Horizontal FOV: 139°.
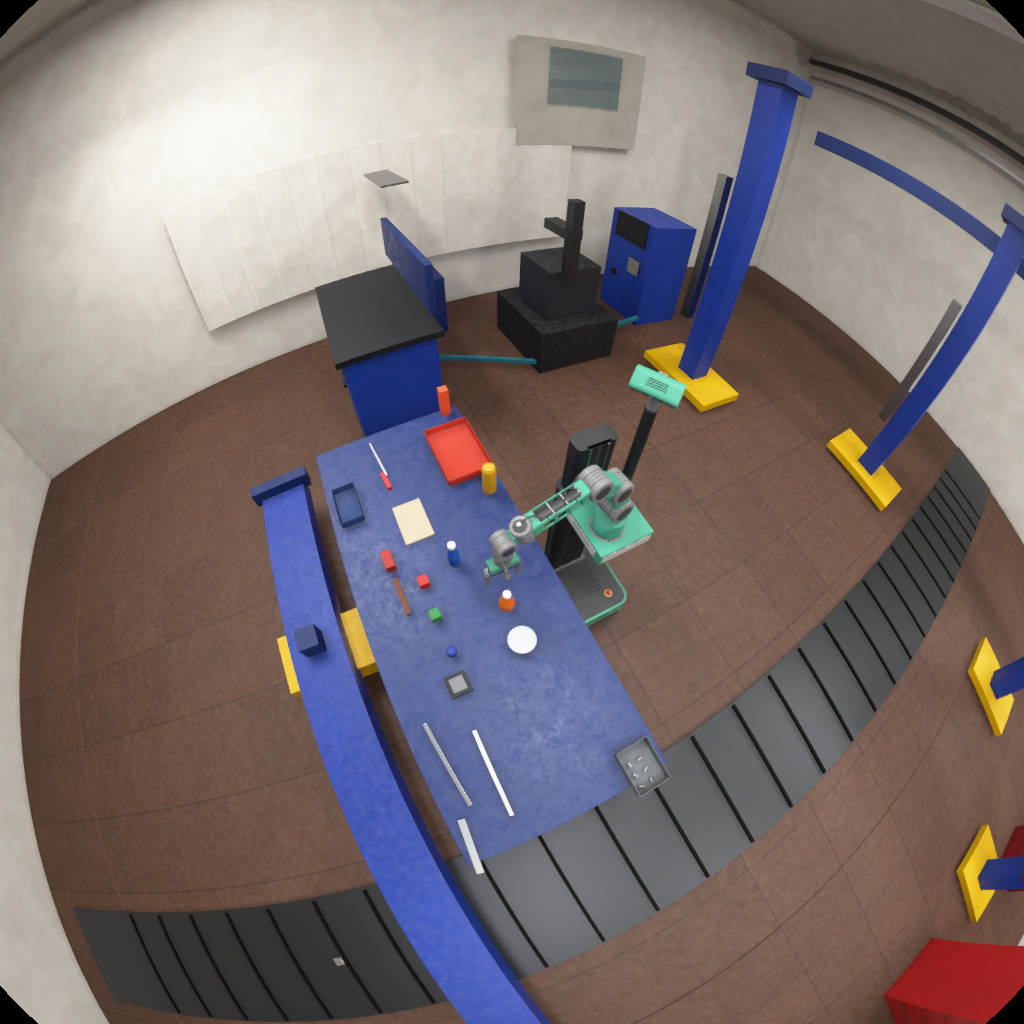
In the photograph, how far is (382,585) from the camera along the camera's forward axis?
175.0 cm

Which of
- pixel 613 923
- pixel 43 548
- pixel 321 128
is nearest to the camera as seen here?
pixel 613 923

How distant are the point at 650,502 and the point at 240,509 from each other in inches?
128.16

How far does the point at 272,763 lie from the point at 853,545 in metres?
4.731

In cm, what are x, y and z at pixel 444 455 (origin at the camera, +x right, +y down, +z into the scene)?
(-35.0, -29.3, 215.1)

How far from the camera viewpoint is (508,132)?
3034mm

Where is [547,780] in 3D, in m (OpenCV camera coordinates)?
(0.131, 0.989, 1.329)

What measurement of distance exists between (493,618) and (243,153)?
430.5 centimetres

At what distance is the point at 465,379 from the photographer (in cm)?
377.4

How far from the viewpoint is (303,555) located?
2.297 m

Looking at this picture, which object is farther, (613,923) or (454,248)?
(454,248)

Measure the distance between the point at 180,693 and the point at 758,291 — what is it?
8.742 m

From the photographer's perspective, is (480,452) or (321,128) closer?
(480,452)

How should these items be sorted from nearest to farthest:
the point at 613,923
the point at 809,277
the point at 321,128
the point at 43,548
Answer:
the point at 613,923 → the point at 321,128 → the point at 43,548 → the point at 809,277

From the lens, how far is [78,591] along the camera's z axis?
2386mm

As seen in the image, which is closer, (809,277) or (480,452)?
(480,452)

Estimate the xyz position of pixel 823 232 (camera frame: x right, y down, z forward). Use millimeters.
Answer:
(5203, -4668, 4538)

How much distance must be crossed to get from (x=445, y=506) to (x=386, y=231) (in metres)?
2.420

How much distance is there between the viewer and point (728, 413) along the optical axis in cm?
365.9

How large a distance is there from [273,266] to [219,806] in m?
4.522

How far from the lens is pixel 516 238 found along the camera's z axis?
164.02 inches

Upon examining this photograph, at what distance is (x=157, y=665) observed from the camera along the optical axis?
7.127ft

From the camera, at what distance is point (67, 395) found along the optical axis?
2.683 meters
